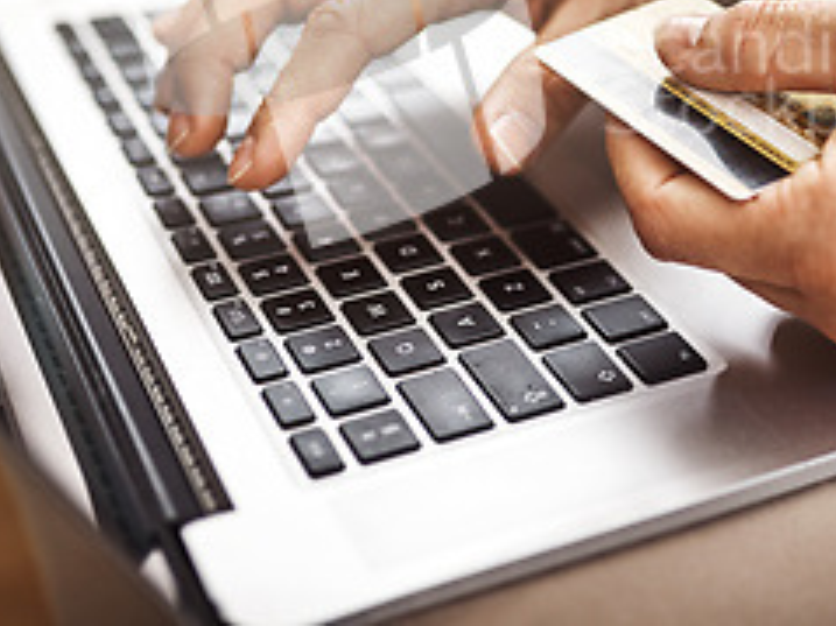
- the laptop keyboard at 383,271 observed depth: 585 millimeters
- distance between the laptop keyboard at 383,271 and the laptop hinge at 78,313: 82 millimeters
